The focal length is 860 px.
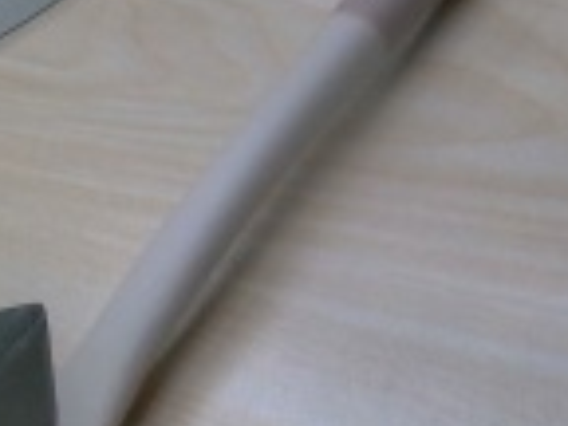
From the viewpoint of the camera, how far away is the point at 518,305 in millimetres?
145

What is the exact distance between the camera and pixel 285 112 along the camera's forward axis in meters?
0.168

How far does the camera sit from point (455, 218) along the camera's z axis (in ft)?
0.523

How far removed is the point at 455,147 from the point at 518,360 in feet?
0.156

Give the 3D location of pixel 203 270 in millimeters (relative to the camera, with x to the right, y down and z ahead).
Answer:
(-15, 11, 161)

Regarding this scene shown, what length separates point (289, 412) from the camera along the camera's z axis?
0.493 ft

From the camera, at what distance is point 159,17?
0.228 meters

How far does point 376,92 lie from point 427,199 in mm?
31

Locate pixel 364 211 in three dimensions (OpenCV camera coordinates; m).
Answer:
(0.016, 0.000, 0.168)

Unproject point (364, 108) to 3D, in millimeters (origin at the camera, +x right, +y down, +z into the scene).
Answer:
(17, -22, 183)

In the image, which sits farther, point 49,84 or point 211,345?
point 49,84

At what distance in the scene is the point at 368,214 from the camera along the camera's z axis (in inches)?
6.60

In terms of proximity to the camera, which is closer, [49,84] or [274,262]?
[274,262]

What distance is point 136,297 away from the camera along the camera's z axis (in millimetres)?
159

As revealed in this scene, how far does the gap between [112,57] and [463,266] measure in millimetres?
116

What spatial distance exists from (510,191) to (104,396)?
0.083 meters

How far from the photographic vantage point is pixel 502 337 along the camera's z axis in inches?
5.62

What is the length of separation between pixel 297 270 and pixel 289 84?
0.118 ft

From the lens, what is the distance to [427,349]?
0.147 metres

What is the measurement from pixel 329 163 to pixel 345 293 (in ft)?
0.104
